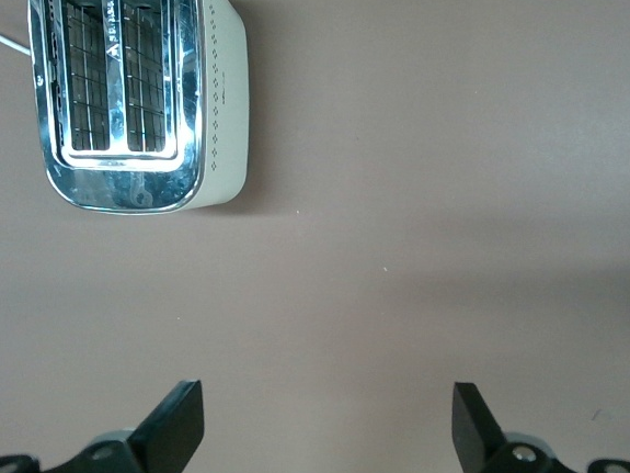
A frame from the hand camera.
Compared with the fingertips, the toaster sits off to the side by 0.19m to the left.
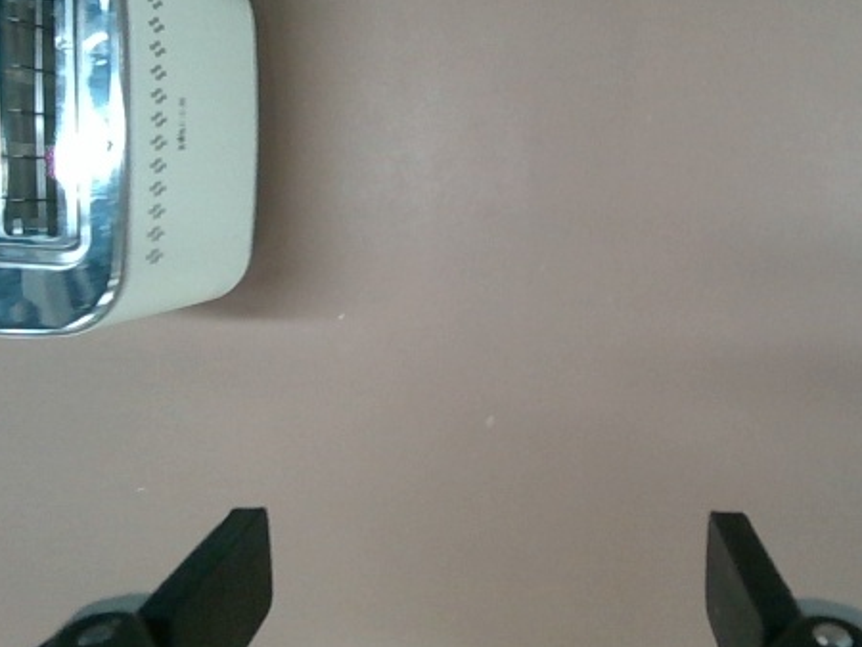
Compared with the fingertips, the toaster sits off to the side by 0.23m to the left.
